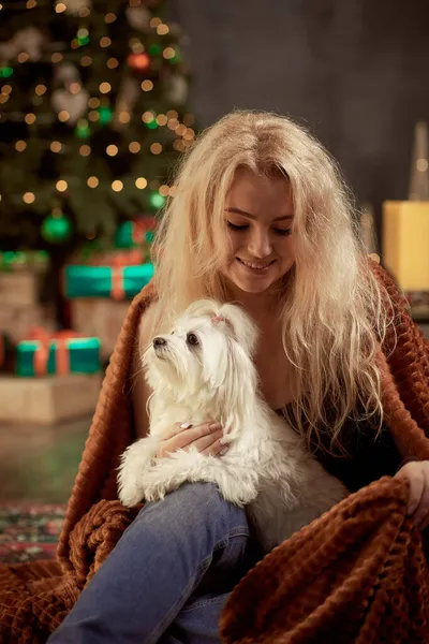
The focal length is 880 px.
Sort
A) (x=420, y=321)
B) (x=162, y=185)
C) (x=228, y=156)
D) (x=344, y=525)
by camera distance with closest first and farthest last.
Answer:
(x=344, y=525) < (x=228, y=156) < (x=420, y=321) < (x=162, y=185)

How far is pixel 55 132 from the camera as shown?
514 cm

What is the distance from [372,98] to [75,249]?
2.21 metres

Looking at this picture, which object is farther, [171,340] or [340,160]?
[340,160]

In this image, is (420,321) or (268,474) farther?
(420,321)

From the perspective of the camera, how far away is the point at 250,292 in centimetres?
174

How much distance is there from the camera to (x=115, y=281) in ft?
17.0

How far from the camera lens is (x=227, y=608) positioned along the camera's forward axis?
4.88ft

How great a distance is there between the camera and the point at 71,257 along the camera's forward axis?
17.6 ft

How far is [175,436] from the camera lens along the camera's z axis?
1604 millimetres

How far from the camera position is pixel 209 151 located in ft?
5.67

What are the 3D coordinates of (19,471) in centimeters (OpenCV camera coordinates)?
(-80, 61, 358)

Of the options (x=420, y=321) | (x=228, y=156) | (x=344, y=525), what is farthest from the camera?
(x=420, y=321)

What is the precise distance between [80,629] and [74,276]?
160 inches

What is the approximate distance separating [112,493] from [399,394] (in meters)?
0.64

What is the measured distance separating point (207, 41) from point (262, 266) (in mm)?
4626

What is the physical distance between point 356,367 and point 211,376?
1.05ft

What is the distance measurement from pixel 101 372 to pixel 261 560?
359 cm

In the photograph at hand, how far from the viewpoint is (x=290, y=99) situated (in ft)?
19.3

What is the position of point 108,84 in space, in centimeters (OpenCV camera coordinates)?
(-61, -136, 502)

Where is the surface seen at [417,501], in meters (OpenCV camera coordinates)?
(0.33, 0.29, 1.43)

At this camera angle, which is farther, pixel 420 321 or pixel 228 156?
pixel 420 321

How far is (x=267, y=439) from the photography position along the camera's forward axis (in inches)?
63.8
